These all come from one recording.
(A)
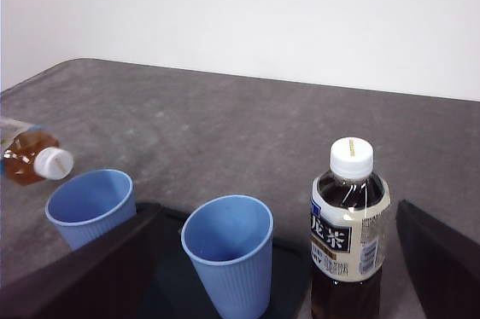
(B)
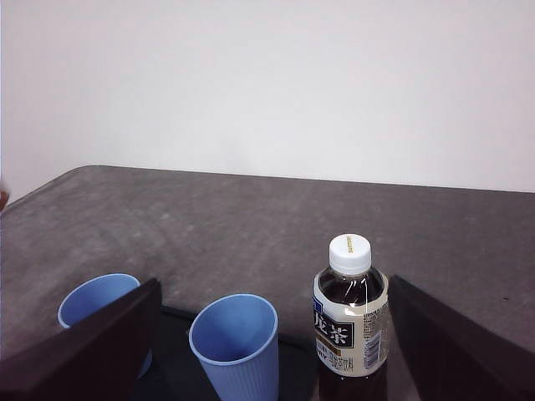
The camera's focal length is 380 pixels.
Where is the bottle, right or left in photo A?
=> Right
